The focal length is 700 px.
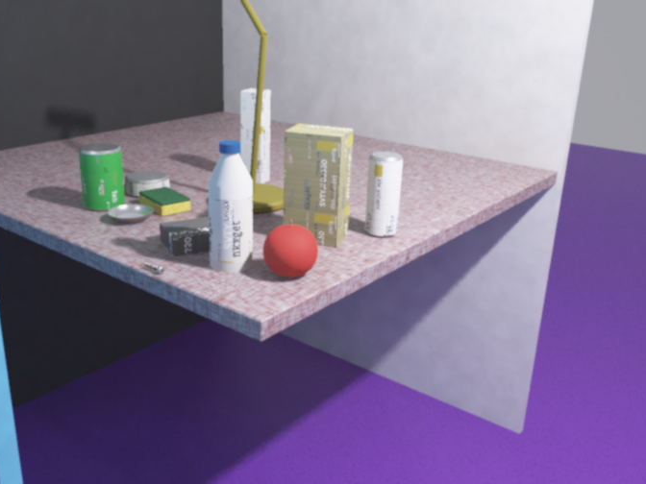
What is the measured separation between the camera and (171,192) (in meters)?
1.265

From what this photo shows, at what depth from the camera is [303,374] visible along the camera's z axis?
81.32 inches

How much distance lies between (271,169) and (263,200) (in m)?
0.289

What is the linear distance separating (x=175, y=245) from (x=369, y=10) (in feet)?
3.329

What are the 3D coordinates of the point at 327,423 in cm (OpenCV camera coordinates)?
(1.1, 48.0, 183.9)

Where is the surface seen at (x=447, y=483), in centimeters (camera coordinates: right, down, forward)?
(28.9, 56.4, 164.5)

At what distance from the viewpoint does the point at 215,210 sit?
96.5 centimetres

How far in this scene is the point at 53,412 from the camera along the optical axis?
1823mm

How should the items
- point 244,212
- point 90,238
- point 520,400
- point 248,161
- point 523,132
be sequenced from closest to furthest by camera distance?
point 244,212 → point 90,238 → point 248,161 → point 523,132 → point 520,400

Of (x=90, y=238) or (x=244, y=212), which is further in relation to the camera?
(x=90, y=238)

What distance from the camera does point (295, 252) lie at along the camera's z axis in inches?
37.20

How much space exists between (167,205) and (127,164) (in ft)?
1.252

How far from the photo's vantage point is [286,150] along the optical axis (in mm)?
1071

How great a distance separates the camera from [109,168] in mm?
1201

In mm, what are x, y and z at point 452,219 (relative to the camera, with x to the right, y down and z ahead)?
(229, -40, 1254)

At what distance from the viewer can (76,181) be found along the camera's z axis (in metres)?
1.404

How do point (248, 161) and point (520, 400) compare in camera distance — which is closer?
point (248, 161)

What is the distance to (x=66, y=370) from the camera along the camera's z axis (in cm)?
194.0

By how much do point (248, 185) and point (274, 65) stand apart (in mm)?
1143

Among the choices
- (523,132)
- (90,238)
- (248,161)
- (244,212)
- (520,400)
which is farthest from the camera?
(520,400)

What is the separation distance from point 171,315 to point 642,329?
1.586 m

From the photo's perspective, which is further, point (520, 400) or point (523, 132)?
point (520, 400)

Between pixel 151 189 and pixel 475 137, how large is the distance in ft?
2.685
